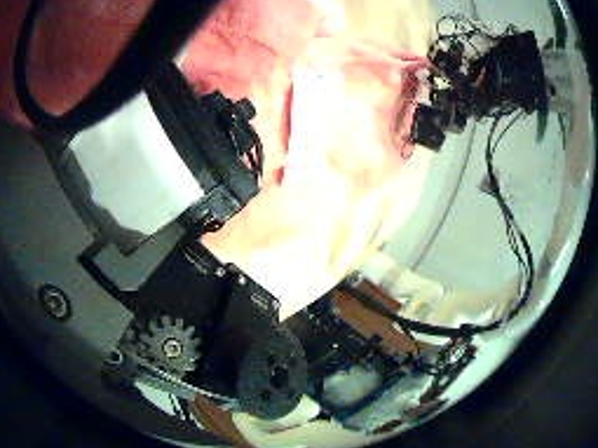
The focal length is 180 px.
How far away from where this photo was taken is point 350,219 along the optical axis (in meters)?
0.33

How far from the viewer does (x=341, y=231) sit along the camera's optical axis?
33.0 cm

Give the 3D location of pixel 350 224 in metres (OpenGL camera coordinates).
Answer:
(0.093, -0.004, -0.339)

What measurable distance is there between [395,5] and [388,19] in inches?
2.10

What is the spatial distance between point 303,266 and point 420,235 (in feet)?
4.42

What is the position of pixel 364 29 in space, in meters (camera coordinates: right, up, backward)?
(0.095, 0.213, -0.119)

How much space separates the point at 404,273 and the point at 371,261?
11.4cm

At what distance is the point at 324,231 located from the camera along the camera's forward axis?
0.953 feet

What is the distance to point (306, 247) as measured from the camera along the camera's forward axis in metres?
0.29

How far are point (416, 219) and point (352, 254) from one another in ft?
3.58

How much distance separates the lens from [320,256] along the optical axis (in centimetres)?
33.7

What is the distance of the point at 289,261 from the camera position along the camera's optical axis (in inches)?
11.12

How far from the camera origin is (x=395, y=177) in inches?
14.94

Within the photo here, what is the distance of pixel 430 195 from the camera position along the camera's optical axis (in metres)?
1.09

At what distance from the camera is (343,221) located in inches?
12.37

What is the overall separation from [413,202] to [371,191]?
476mm

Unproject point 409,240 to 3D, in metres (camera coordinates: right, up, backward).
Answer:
(0.876, -0.209, -1.417)
